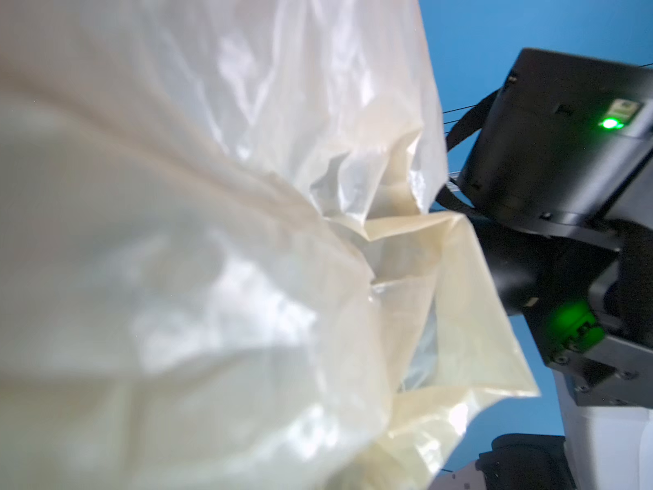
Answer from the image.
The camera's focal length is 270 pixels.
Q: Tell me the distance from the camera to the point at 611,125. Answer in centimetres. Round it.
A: 10
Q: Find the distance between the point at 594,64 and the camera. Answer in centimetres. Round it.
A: 9
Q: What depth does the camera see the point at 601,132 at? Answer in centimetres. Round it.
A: 10
